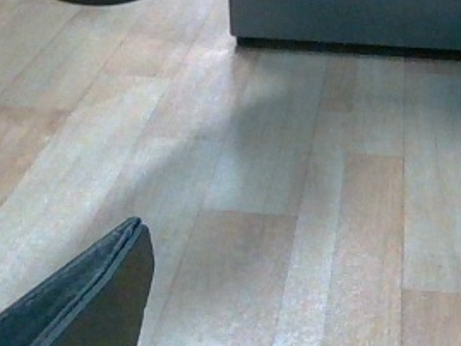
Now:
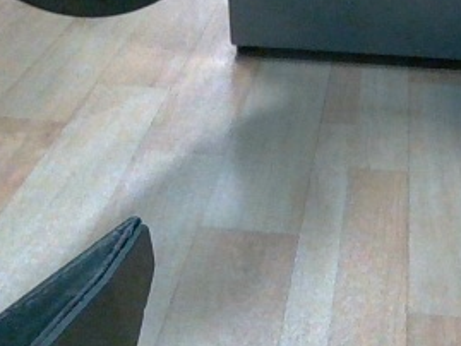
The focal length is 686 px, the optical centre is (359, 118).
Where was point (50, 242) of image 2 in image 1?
[56, 223]
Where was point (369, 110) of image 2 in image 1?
[365, 99]
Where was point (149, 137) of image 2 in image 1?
[152, 125]
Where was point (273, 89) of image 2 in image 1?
[272, 79]
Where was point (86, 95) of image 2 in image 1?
[89, 84]
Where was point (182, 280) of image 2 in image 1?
[184, 258]
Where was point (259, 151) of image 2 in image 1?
[258, 138]
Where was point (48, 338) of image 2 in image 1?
on the gripper
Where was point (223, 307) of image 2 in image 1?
[224, 284]
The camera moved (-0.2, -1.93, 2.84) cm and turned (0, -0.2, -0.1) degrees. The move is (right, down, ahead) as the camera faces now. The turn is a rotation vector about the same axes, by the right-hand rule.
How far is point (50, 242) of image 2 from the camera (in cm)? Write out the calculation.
Match in image 1: (56, 223)
Lens distortion: small
Corrected for the turn = (56, 223) rotated by (0, 0.2, 0.1) degrees = (59, 222)
Parallax in y = 222 - 242 = -20 px
Pixels from centre = 222 - 118 = 104 px
Depth = (focal length * move down - pixels from centre * move ahead) / parallax = (686 * (-1.93) - 104 * 2.84) / (-20) = (-1323.98 - 295.36) / (-20) = -1619.34 / (-20) = 81.0 cm
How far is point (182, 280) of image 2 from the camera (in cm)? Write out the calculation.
Match in image 1: (184, 258)
Lens distortion: small
Corrected for the turn = (184, 258) rotated by (0, 0.2, 0.1) degrees = (186, 258)
Parallax in y = 258 - 280 = -22 px
Pixels from centre = 258 - 118 = 140 px
Depth = (focal length * move down - pixels from centre * move ahead) / parallax = (686 * (-1.93) - 140 * 2.84) / (-22) = (-1323.98 - 397.6) / (-22) = -1721.58 / (-22) = 78.3 cm
